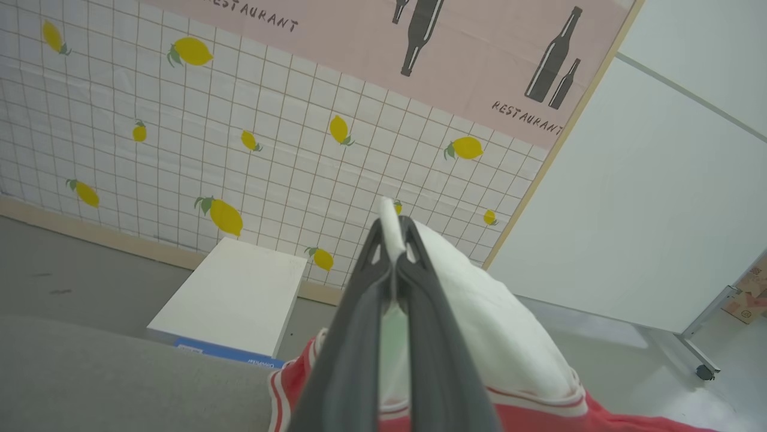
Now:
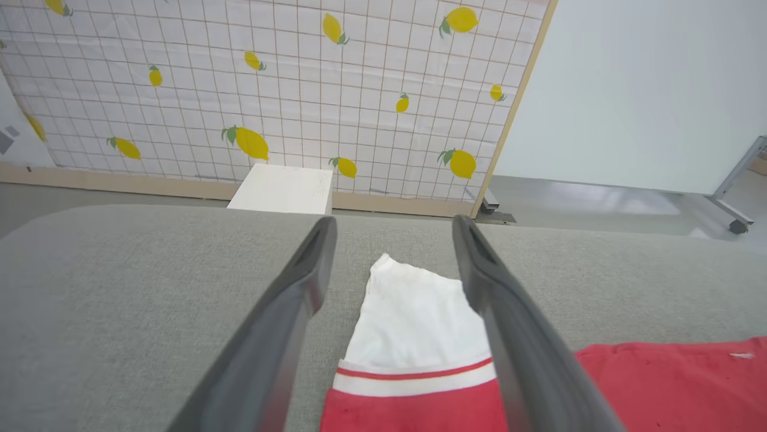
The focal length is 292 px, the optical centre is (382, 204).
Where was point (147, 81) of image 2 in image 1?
[129, 135]
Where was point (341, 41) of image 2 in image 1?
[346, 142]
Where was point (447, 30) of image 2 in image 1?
[451, 153]
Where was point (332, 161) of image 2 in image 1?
[308, 250]
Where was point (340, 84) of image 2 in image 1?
[335, 180]
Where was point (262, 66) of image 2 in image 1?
[258, 147]
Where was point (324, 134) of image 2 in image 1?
[307, 222]
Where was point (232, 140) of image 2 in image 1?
[205, 210]
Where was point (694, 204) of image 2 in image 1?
[662, 339]
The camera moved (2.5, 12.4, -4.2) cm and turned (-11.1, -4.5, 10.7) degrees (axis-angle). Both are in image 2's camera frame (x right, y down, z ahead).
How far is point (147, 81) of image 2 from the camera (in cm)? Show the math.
In image 1: (129, 135)
Lens distortion: too large to triangulate
Depth ≈ 69.0 cm
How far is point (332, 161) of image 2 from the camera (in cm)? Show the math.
In image 1: (308, 250)
Lens distortion: small
Corrected for the turn = (308, 250) rotated by (11.1, 4.5, -10.7) degrees = (337, 203)
Shift in y = 203 − 161 = 42 px
Pixels from centre = 203 − 204 = -1 px
Depth = (focal length × move down − pixels from centre × move ahead) / shift = (292 × 12.4 − (-1) × (-4.2)) / 42 = (3620.8 − 4.2) / 42 = 3616.6 / 42 = 86.1 cm
